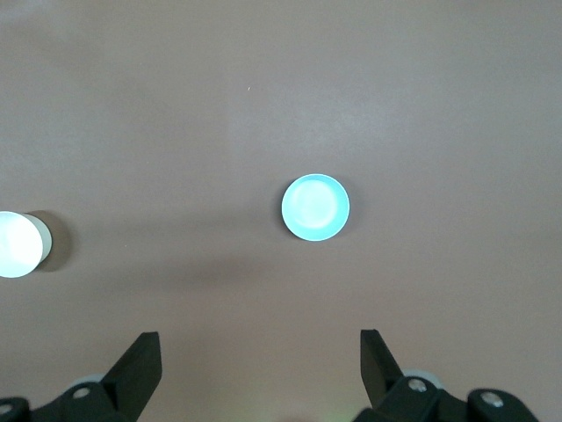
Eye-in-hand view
[request] The blue bowl less wide than 0.2m? (Y/N)
[reply] Y
[request] Find the distance between the blue bowl and the camera. Report lengths in m. Leave out the unit.
[reply] 0.639
